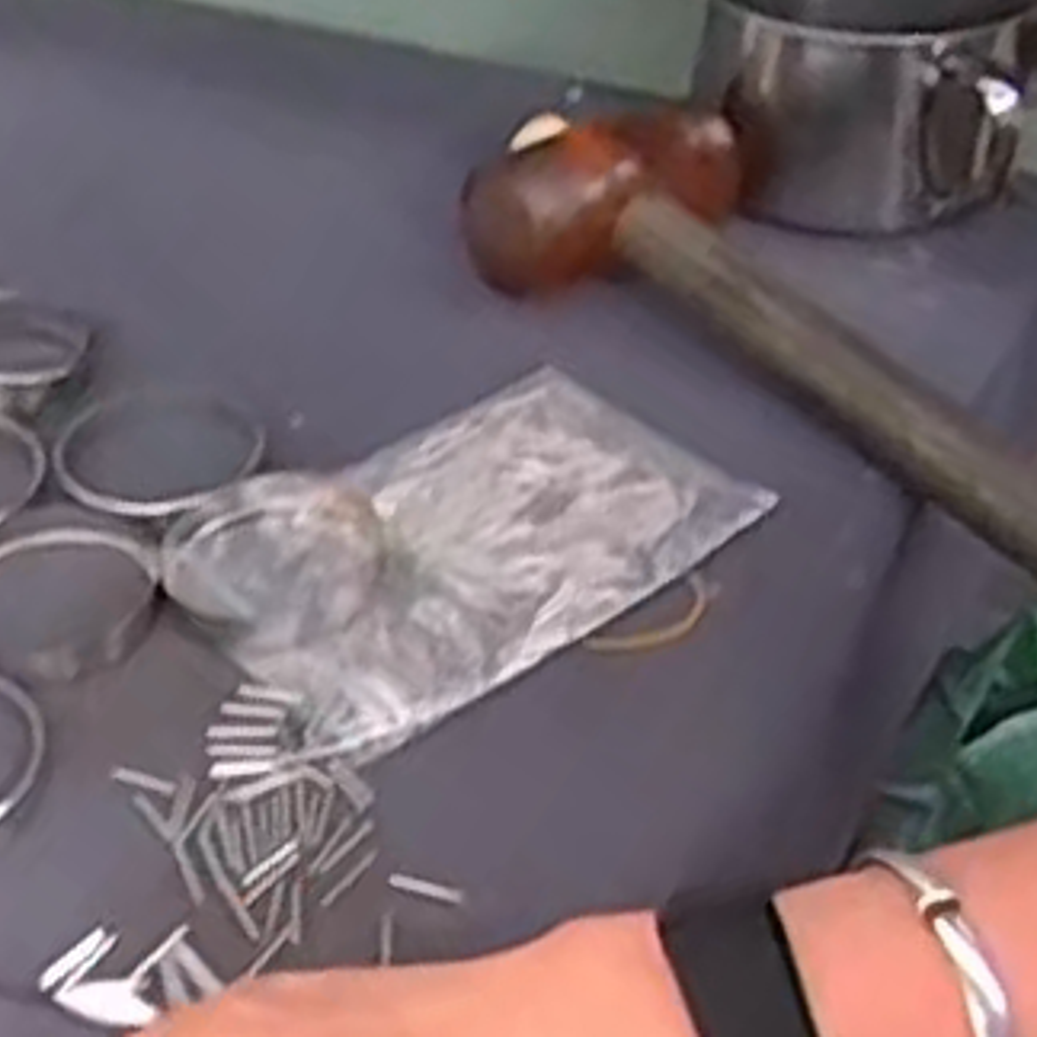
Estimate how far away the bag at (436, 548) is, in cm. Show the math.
Opposite edges: (241, 696), (776, 493)
Real span ~ 18.7 cm
Span in the image = sqrt((776 - 241)**2 + (696 - 493)**2) = 572 px
Focal length ~ 1870 px
Depth = focal length * real span / span in the image = 1870 * 18.7 / 572 = 61.1 cm
